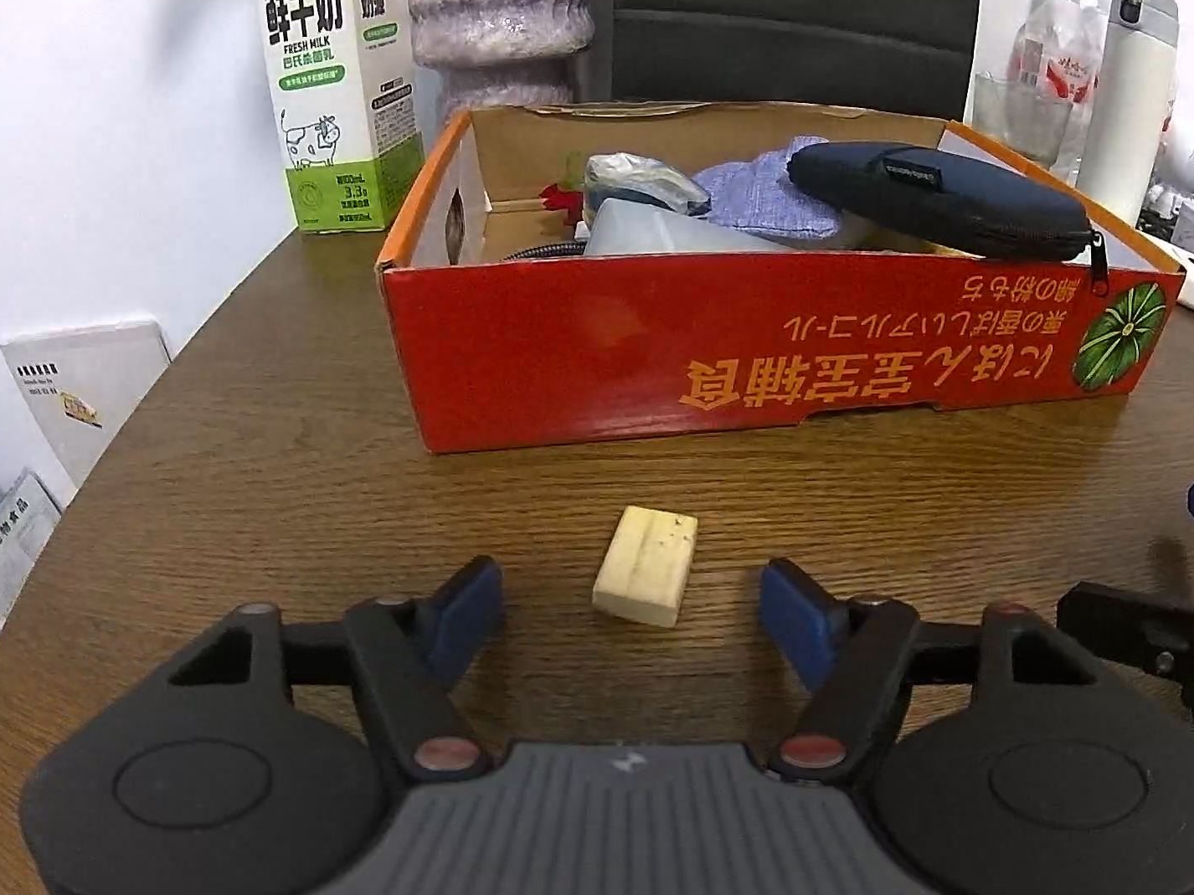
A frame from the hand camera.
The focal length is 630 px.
Question: If the dark blue zip pouch were turned to face the small cream-coloured block at (647,567), would it be facing to the right or left in the photo?
Answer: left

Question: To drag the dark blue zip pouch toward the centre of the photo, which way should it be pulled, left or right?
Answer: left

